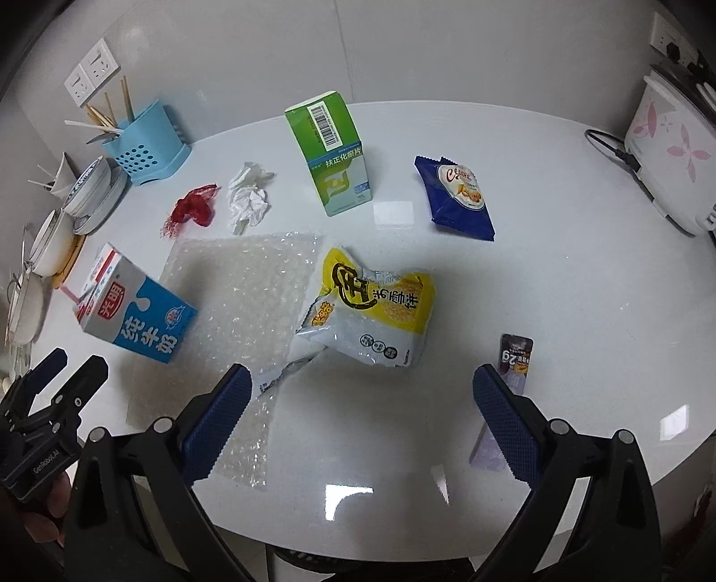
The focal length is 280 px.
Operator: Between saying the crumpled tissue is on the photo's right and saying it is on the photo's left, which is the mistake, the second or the first?
Robot: the first
Operator: If a pointer landed on the blue snack packet at (456, 196) when it was meant for the crumpled tissue, which direction would correct it, left or right?
Robot: left
Operator: Is the claim 'the purple sachet at (514, 358) is not on the right side of the photo' correct?
Robot: no
Operator: With one ping from a sonar on the camera, would it pick up the echo off the crumpled tissue after the one off the purple sachet at (514, 358)?
Robot: yes
Operator: If a fog effect that thickens with distance were added to this image, which of the crumpled tissue or the purple sachet at (514, 358) would stay more clearly visible?
Robot: the purple sachet
